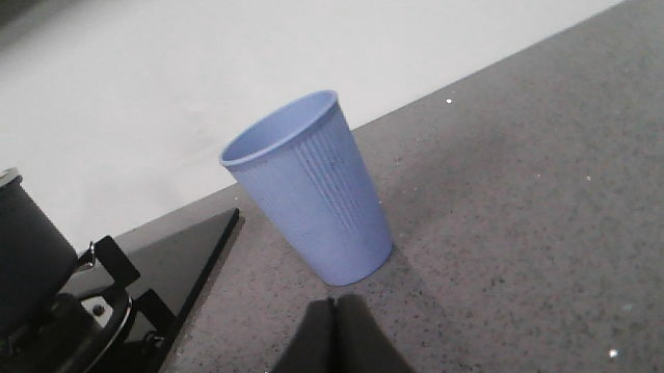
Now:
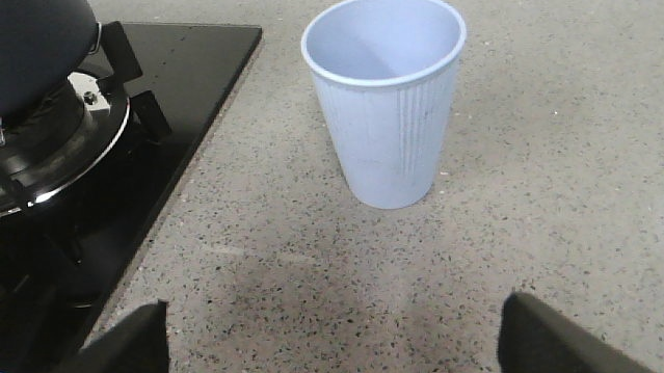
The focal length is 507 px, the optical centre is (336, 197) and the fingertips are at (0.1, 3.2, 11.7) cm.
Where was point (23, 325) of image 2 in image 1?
out of view
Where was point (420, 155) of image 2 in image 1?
[352, 208]
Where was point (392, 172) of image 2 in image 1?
[336, 235]
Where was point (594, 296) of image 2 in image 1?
[561, 262]
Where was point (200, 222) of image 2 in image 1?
[193, 364]
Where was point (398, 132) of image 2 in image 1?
[316, 189]
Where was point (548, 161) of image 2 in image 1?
[488, 186]
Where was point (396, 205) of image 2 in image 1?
[363, 273]
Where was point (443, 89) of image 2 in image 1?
[336, 139]
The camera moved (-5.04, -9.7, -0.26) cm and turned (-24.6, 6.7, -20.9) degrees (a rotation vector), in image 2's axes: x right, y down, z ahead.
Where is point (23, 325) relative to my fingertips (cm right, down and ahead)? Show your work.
Match in image 1: out of view, so can't triangulate
Estimated depth ≈ 28.5 cm
Right of the camera ≈ -17.4 cm
Down from the camera ≈ 7.1 cm
From the fingertips = (right, down, depth) − fingertips = (-17.4, 7.1, 28.5) − (0.1, 3.2, 11.7) = (-17.5, 3.9, 16.8) cm
If I closed now, would that point be between the fingertips? no
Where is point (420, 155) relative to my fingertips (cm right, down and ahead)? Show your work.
Match in image 1: (352, 208)
Lens distortion: small
Without the rotation = (352, 208) rotated by (24.6, -6.7, 20.9) degrees = (329, -23)
Shift in y = -23 − 155 = -178 px
Pixels from centre = -23 − 197 = -220 px
Depth = (focal length × move down − pixels from centre × move ahead) ÷ shift = (507 × (-9.7) − (-220) × (-0.26)) ÷ (-178) = (-4917.9 − 57.2) ÷ (-178) = -4975.1 ÷ (-178) = 28.0 cm
Right of the camera = (x − centre x) × depth ÷ focal length = (420 − 336) × 28.0 ÷ 507 = 4.6 cm
Down from the camera = (y − centre y) × depth ÷ focal length = (155 − 197) × 28.0 ÷ 507 = -2.3 cm
From the fingertips = (right, down, depth) − fingertips = (4.6, -2.3, 28.0) − (0.1, 3.2, 11.7) = (4.5, -5.5, 16.3) cm
If I closed now, would that point be between the fingertips? no
